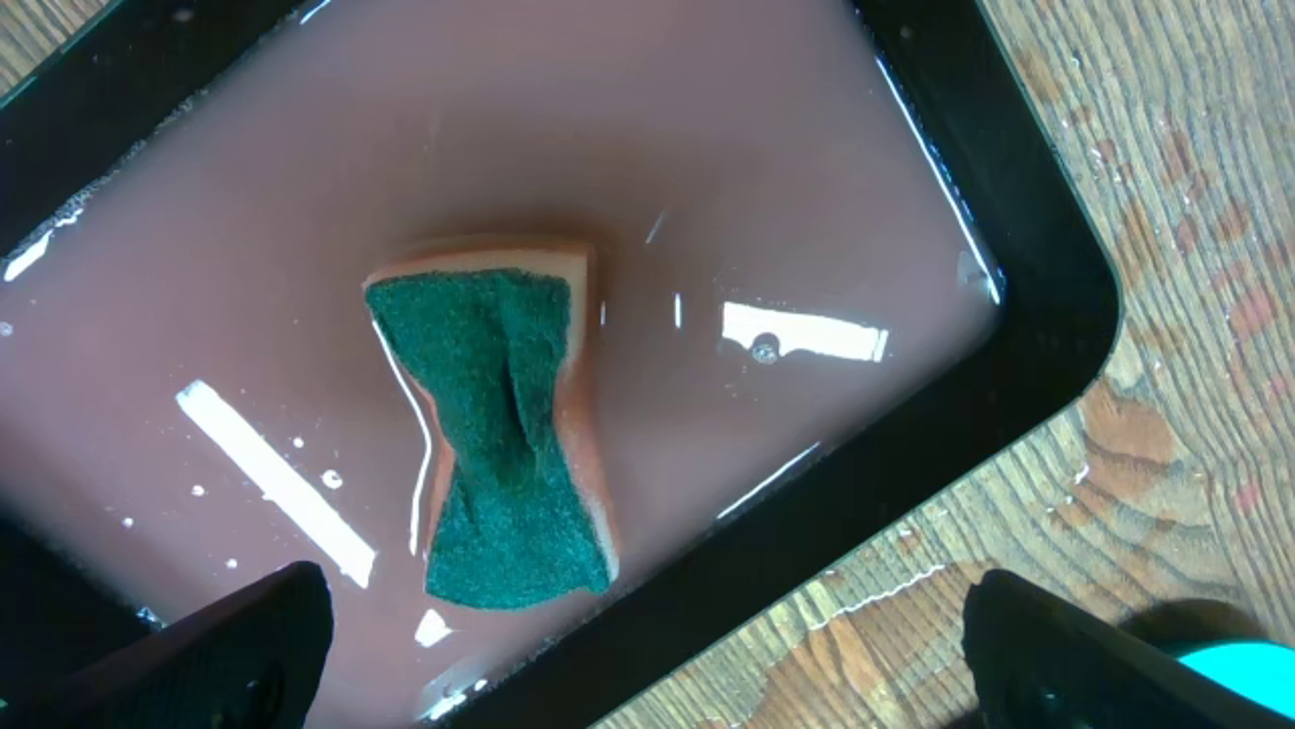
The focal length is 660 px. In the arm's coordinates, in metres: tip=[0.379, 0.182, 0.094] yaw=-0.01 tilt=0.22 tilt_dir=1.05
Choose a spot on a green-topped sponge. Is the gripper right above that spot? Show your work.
Green-topped sponge: pixel (502, 436)
Spot straight below the gripper: (611, 399)
Gap right in the image ≈ -0.028 m
Gap up in the image ≈ 0.000 m
Image right, in the arm's axes = (cos(yaw), sin(yaw)) = (cos(-0.01), sin(-0.01)) = (1.000, -0.010)
Image up, in the arm's axes = (-sin(yaw), cos(yaw)) = (0.010, 1.000)
Move = gap right × image right + gap up × image up = -0.028 × (1.000, -0.010) + 0.000 × (0.010, 1.000) = (-0.028, 0.000) m
New position = tip + move = (0.379, 0.182) + (-0.028, 0.000) = (0.351, 0.182) m
Length of the move = √((-0.028)² + 0.000²) = 0.028 m
Lined up (within 0.02 m)? 0.028 ≥ 0.02, so no
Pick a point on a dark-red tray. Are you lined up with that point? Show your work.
Dark-red tray: pixel (1012, 183)
Spot straight below the gripper: (611, 399)
Gap right in the image ≈ 0.094 m
Gap up in the image ≈ 0.059 m
Image right, in the arm's axes = (cos(yaw), sin(yaw)) = (cos(-0.01), sin(-0.01)) = (1.000, -0.010)
Image up, in the arm's axes = (-sin(yaw), cos(yaw)) = (0.010, 1.000)
Move = gap right × image right + gap up × image up = 0.094 × (1.000, -0.010) + 0.059 × (0.010, 1.000) = (0.095, 0.058) m
New position = tip + move = (0.379, 0.182) + (0.095, 0.058) = (0.474, 0.240) m
Length of the move = √(0.095² + 0.058²) = 0.111 m
Lined up (within 0.02 m)? 0.111 ≥ 0.02, so no
